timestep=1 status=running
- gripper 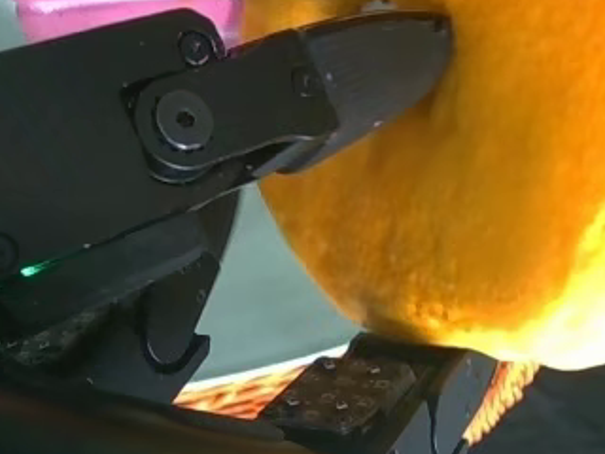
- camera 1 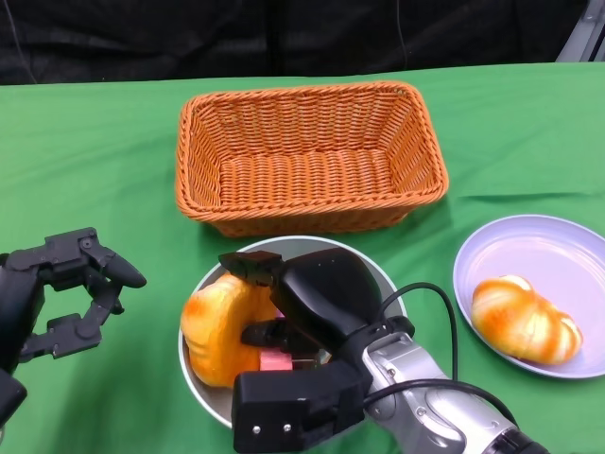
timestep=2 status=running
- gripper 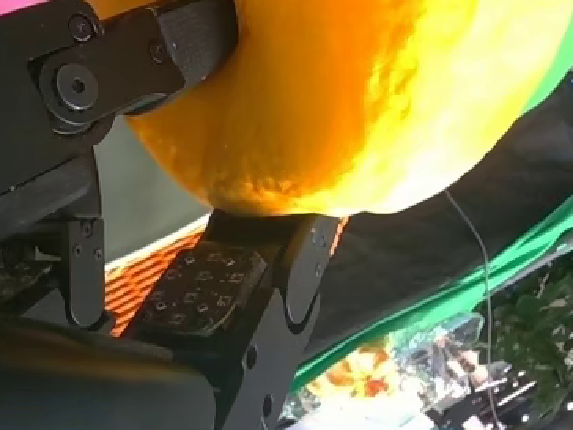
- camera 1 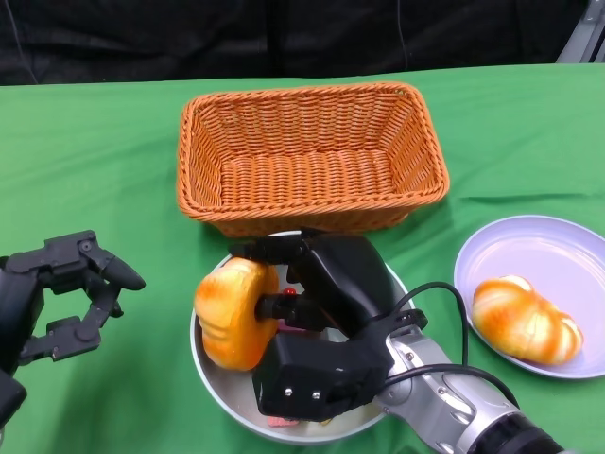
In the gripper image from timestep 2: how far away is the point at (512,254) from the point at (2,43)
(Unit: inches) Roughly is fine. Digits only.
37
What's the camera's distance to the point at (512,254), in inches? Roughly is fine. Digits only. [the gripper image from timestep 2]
37
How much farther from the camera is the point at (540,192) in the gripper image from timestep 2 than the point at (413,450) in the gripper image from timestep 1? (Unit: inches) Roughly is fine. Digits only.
34
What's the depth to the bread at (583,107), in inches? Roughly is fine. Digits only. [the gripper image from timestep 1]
4
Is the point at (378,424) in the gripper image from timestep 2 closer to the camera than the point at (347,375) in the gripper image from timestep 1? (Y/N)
N.
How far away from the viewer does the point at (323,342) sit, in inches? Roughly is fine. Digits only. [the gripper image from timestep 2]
33
